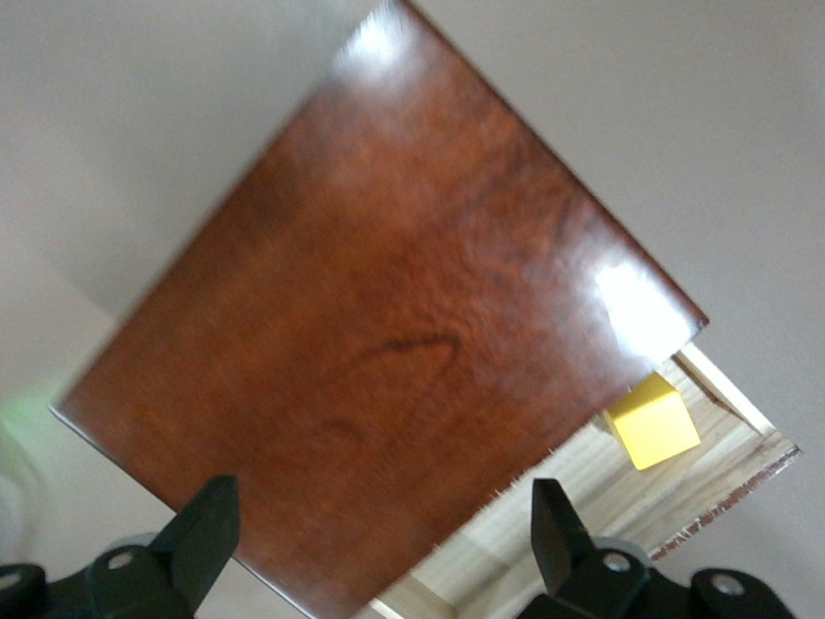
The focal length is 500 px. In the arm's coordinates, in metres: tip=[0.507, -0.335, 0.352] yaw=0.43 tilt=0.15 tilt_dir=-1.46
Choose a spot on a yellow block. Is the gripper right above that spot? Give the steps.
Yellow block: pixel (654, 421)
Spot straight below the gripper: (411, 360)
Error right in the image ≈ 0.170 m
Error up in the image ≈ -0.058 m
Image right, in the arm's axes = (cos(yaw), sin(yaw)) = (cos(0.43), sin(0.43)) = (0.909, 0.417)
Image up, in the arm's axes = (-sin(yaw), cos(yaw)) = (-0.417, 0.909)
Move = error right * image right + error up * image up = 0.170 * (0.909, 0.417) + (-0.058) * (-0.417, 0.909) = (0.179, 0.018) m
Goal = tip + move = (0.507, -0.335) + (0.179, 0.018) = (0.686, -0.317) m
Length of the move = sqrt(0.179^2 + 0.018^2) = 0.180 m
Lined up (within 0.02 m)? 0.180 >= 0.02, so no
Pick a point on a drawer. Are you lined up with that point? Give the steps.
Drawer: pixel (727, 454)
Spot straight below the gripper: (411, 360)
Error right in the image ≈ 0.231 m
Error up in the image ≈ -0.089 m
Image right, in the arm's axes = (cos(yaw), sin(yaw)) = (cos(0.43), sin(0.43)) = (0.909, 0.417)
Image up, in the arm's axes = (-sin(yaw), cos(yaw)) = (-0.417, 0.909)
Move = error right * image right + error up * image up = 0.231 * (0.909, 0.417) + (-0.089) * (-0.417, 0.909) = (0.247, 0.015) m
Goal = tip + move = (0.507, -0.335) + (0.247, 0.015) = (0.754, -0.320) m
Length of the move = sqrt(0.247^2 + 0.015^2) = 0.247 m
Lined up (within 0.02 m)? 0.247 >= 0.02, so no
